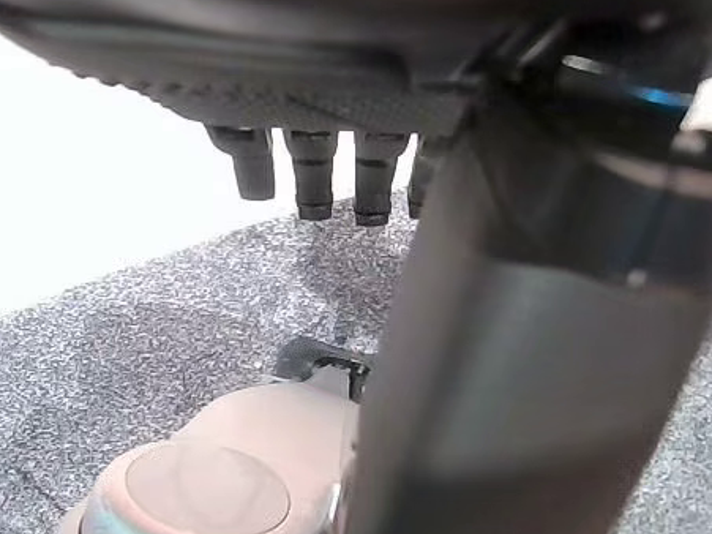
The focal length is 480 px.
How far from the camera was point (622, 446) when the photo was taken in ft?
0.20

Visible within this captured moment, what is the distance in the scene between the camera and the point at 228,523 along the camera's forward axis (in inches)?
6.93

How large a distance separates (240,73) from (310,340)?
17.32 inches

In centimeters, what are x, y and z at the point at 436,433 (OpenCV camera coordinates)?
(1.0, 2.1, 6.3)

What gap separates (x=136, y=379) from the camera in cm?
47.3

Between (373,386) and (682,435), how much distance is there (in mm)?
573

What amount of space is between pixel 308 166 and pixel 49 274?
411mm

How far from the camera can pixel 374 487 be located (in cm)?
7.5

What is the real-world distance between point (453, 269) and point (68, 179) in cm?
53.7

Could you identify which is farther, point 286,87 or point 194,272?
point 194,272

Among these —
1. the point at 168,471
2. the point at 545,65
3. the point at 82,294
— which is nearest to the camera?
the point at 545,65

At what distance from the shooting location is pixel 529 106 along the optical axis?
0.06 meters

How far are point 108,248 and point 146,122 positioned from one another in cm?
14.0

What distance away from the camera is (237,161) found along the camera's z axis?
17.7cm

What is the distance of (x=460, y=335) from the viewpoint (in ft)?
0.19

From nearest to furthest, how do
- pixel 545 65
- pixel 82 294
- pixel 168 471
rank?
pixel 545 65 → pixel 168 471 → pixel 82 294

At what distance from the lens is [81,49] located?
0.06 metres

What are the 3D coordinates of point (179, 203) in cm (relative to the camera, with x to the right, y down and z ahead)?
(-18.7, -6.7, 49.3)

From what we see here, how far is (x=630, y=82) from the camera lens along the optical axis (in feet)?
0.19

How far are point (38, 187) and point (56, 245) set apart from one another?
0.07 metres

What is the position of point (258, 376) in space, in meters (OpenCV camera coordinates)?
(-0.100, 0.111, 0.484)

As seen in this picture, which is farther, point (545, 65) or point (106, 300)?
point (106, 300)

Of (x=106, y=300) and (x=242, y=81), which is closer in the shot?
(x=242, y=81)
